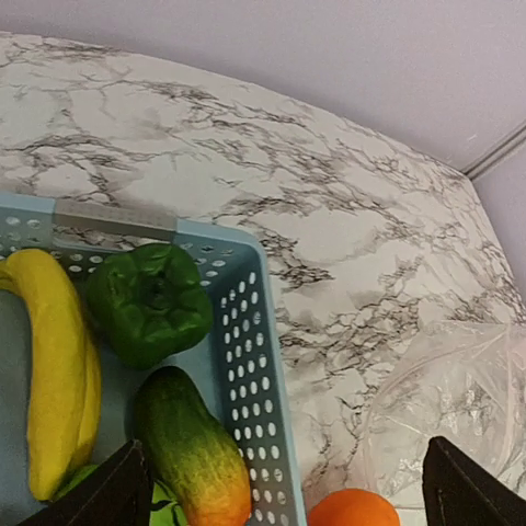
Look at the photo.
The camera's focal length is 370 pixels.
How should the gripper move sideways to get away from the orange fruit at pixel (331, 510): to the left or to the right? left
In the direction the gripper is pointing, would moving 200 millimetres leave the fingertips short of the yellow banana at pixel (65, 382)? True or false? false
Would the fingers be to the left of the yellow banana in this picture? True or false? false
To get to the orange fruit at pixel (331, 510), does the yellow banana need to travel up or down in the frame? down
